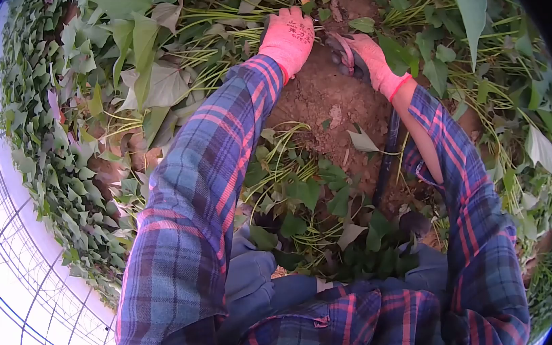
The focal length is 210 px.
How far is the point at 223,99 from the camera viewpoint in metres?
0.212

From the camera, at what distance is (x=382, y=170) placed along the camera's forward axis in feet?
1.426

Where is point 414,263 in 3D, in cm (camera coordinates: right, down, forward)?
(28.2, 17.3, 32.2)

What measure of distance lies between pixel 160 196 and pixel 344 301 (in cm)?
20.5

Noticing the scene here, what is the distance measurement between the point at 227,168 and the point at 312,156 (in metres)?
0.279

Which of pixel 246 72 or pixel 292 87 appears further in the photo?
pixel 292 87

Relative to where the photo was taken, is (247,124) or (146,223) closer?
(146,223)

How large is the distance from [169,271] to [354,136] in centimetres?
35.2

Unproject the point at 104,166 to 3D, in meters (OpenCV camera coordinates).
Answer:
(-0.674, -0.043, 0.624)

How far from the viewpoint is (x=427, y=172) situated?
275 mm

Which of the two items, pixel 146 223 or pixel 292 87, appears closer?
pixel 146 223

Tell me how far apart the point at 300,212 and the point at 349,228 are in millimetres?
188

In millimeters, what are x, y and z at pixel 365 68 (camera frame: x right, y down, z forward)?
(143, -165, 279)

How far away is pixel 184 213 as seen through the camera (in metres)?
0.146

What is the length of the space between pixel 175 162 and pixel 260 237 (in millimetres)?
264

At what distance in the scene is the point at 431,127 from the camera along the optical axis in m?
0.225

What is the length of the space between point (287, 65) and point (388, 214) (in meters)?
0.439

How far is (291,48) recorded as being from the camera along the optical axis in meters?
0.277

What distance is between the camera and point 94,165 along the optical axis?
1.940 ft

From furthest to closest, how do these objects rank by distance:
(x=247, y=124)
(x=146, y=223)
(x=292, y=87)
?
(x=292, y=87), (x=247, y=124), (x=146, y=223)

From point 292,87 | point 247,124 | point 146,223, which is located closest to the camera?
point 146,223

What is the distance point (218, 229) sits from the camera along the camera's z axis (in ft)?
0.547

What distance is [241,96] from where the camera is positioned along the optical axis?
0.223 meters
